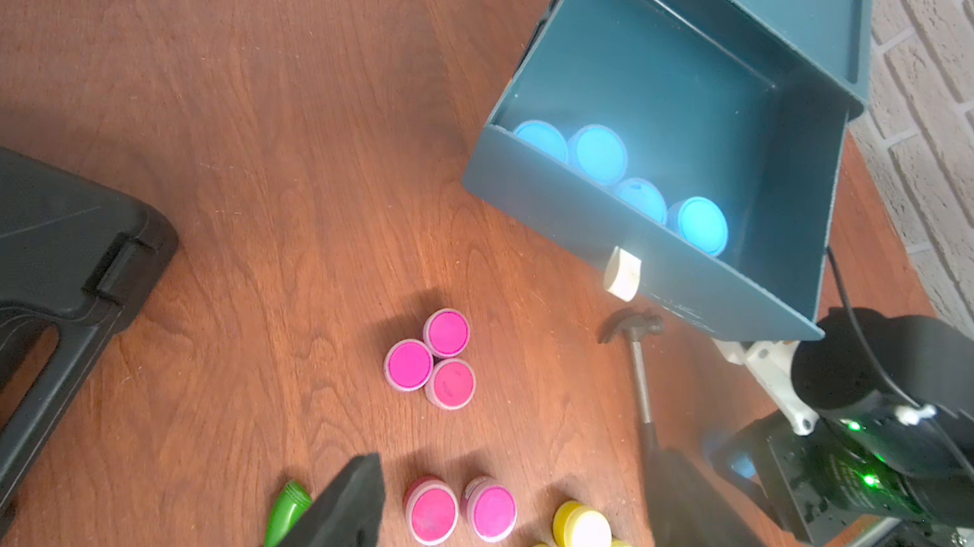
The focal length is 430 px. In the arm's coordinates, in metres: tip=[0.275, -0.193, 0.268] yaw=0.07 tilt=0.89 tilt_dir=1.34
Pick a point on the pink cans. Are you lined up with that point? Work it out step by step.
Pink cans: pixel (408, 365)
Going straight down, the gripper lands at: (403, 419)
Error right in the image ~ -0.003 m
Error up in the image ~ 0.033 m
Image right, in the arm's axes = (cos(yaw), sin(yaw)) = (cos(0.07), sin(0.07)) = (0.998, 0.070)
Image up, in the arm's axes = (-sin(yaw), cos(yaw)) = (-0.070, 0.998)
Move = error right * image right + error up * image up = -0.003 * (0.998, 0.070) + 0.033 * (-0.070, 0.998) = (-0.005, 0.033) m
Target = tip + move = (0.275, -0.193) + (-0.005, 0.033) = (0.270, -0.160) m
Distance to move = sqrt((-0.005)**2 + 0.033**2) = 0.033 m
Lined up (within 0.02 m)? 0.033 >= 0.02, so no
